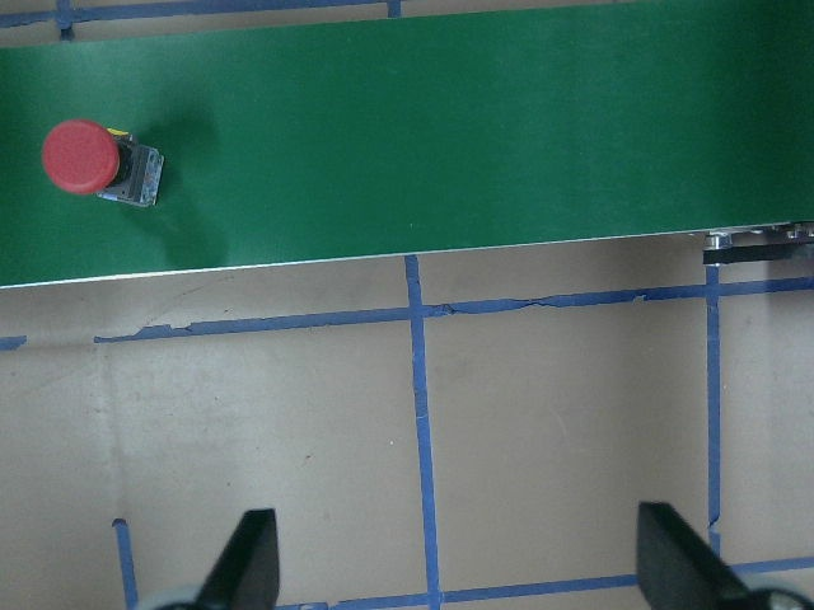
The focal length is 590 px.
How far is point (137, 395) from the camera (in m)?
0.463
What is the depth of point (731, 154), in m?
0.390
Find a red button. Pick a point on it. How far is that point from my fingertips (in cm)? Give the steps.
Where the fingertips would meet: at (453, 517), depth ≈ 16.0 cm
Red button: at (80, 151), depth ≈ 32.1 cm
Ahead = object depth − fingertip depth = 32.1 − 16.0 = 16.1 cm
Right of the fingertips ≈ -19.1 cm
Down from the fingertips ≈ -14.1 cm
Distance = √(ahead² + right² + down²) = √(16.1² + (-19.1)² + (-14.1)²) = 28.7 cm
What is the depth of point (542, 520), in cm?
48.8
